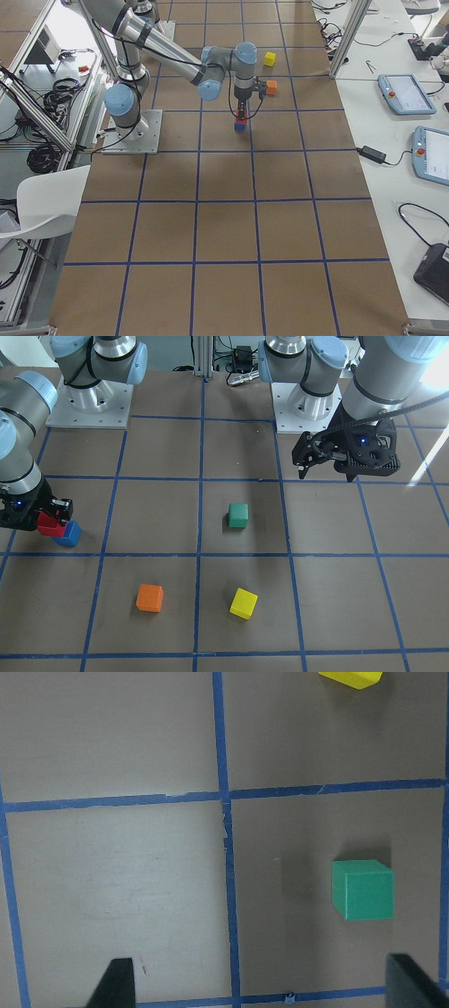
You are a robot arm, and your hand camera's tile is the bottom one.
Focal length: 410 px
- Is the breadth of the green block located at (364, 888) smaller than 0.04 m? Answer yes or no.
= No.
